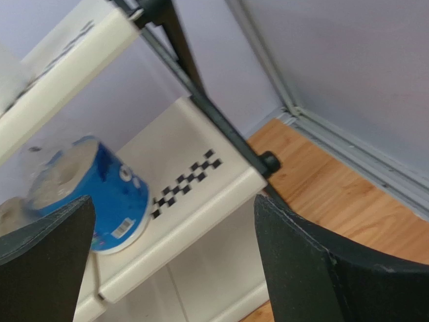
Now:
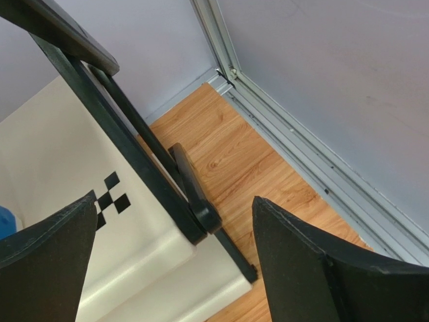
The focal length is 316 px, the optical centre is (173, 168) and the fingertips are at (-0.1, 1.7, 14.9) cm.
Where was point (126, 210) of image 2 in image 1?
[219, 166]
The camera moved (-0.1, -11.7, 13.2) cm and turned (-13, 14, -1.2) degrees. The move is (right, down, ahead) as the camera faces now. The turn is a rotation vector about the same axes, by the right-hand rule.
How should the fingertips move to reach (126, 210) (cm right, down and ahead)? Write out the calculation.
Match in image 1: (219, 166)
Lens distortion: small
Without the rotation = (219, 166) rotated by (13, -14, 1.2) degrees = (142, 93)
Disparity in y = 93 - 210 = -117 px
Pixels from centre = 93 - 168 = -75 px
Depth = (focal length * move down - pixels from centre * move ahead) / disparity = (316 * (-11.7) - (-75) * 13.2) / (-117) = (-3697.2 - (-990)) / (-117) = -2707.2 / (-117) = 23.1 cm
Right of the camera = (x - centre x) * depth / focal length = (126 - 173) * 23.1 / 316 = -3.4 cm
Down from the camera = (y - centre y) * depth / focal length = (210 - 168) * 23.1 / 316 = 3.1 cm
From the fingertips = (right, down, depth) - fingertips = (-3.4, 3.1, 23.1) - (-0.1, 1.7, 14.9) = (-3.3, 1.4, 8.2) cm
If I closed now, would that point be between the fingertips? no
